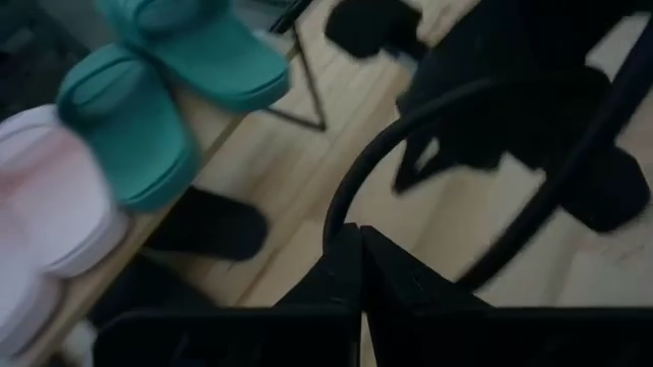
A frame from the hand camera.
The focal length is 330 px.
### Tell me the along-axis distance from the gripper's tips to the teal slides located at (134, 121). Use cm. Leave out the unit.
21.5

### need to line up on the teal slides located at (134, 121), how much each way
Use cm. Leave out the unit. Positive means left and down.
(19.5, -0.7)

